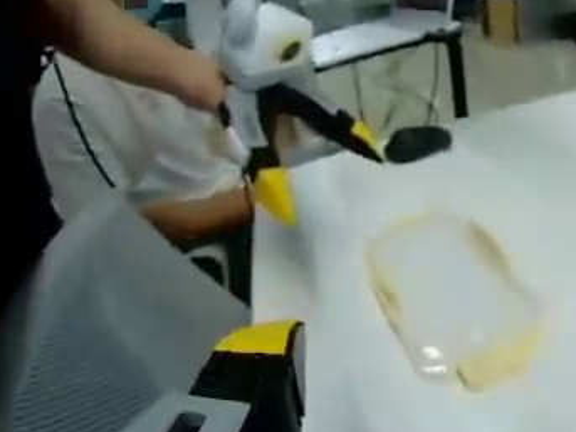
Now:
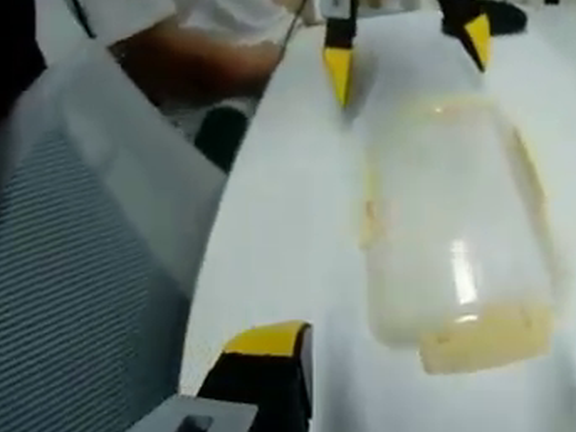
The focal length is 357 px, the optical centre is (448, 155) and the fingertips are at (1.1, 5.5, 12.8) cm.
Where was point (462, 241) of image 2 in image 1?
[458, 303]
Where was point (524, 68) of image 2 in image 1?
[463, 175]
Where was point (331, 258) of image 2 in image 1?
[368, 338]
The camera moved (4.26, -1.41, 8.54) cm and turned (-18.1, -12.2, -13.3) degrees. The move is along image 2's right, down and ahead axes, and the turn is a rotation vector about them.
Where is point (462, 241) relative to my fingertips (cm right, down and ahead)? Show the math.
Match in image 1: (458, 303)
Lens distortion: small
Corrected for the turn = (458, 303) rotated by (18.1, 12.2, 13.3) degrees = (512, 192)
Disparity in x = 512 − 462 = 50 px
Pixels from centre = 512 − 448 = 64 px
Depth = (focal length × move right − pixels from centre × move ahead) / disparity = (357 × 4.26 − 64 × 8.54) / 50 = (1520.82 − 546.56) / 50 = 974.26 / 50 = 19.5 cm
Right of the camera = (x − centre x) × depth / focal length = (462 − 448) × 19.5 / 357 = 0.8 cm
Down from the camera = (y − centre y) × depth / focal length = (241 − 155) × 19.5 / 357 = 4.7 cm
Offset = (right, down, depth) − fingertips = (0.8, 4.7, 19.5) − (1.1, 5.5, 12.8) = (-0.3, -0.8, 6.7) cm
Is that point where the fingertips would close? no
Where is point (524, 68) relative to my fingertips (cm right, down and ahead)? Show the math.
Match in image 1: (463, 175)
Lens distortion: too large to triangulate
Depth by eye ≈ 33.9 cm
Right of the camera ≈ 7.5 cm
Down from the camera ≈ -8.6 cm
Offset = (right, down, depth) − fingertips = (7.5, -8.6, 33.9) − (1.1, 5.5, 12.8) = (6.4, -14.1, 21.1) cm
Is that point where the fingertips would close? no
